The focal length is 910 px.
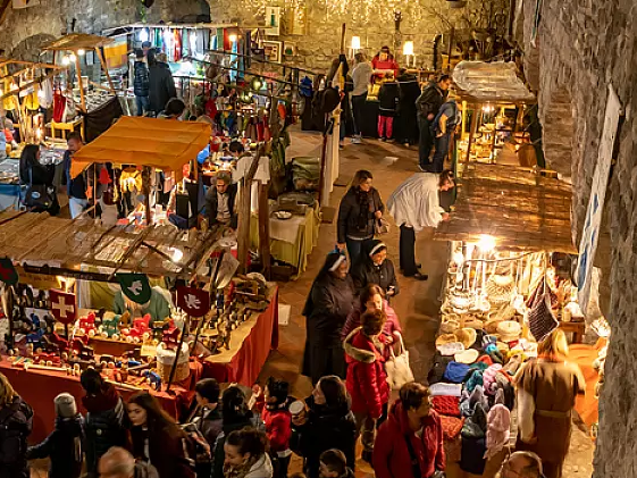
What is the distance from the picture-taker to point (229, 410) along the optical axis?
5.73 meters

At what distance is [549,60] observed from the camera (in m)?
9.54

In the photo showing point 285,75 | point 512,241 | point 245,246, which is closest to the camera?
point 512,241

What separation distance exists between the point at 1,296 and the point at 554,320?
4558mm

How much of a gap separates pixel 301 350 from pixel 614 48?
15.1ft

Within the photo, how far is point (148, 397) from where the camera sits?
17.9ft

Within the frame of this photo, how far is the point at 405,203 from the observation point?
982cm

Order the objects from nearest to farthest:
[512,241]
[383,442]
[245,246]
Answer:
1. [383,442]
2. [512,241]
3. [245,246]

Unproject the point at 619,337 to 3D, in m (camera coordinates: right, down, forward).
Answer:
(1.24, 0.41, 4.00)

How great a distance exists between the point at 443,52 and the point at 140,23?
20.2 feet

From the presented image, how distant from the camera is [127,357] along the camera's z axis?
7.51 metres

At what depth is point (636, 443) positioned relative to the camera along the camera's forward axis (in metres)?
3.22

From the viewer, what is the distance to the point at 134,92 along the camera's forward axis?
14.2m

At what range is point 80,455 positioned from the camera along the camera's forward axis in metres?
5.99

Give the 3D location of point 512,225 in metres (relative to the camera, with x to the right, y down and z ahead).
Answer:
(1.50, -0.11, 7.37)

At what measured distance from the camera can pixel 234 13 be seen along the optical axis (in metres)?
19.2

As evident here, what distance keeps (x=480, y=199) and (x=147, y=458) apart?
3.75 metres

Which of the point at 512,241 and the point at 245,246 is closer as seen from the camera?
the point at 512,241

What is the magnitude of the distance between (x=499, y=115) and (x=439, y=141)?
84 cm

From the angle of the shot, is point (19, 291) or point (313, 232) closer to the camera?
point (19, 291)

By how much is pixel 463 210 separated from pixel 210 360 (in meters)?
2.42

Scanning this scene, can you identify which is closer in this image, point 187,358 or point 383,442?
point 383,442

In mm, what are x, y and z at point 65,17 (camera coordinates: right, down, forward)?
(-4388, -3852, 15245)
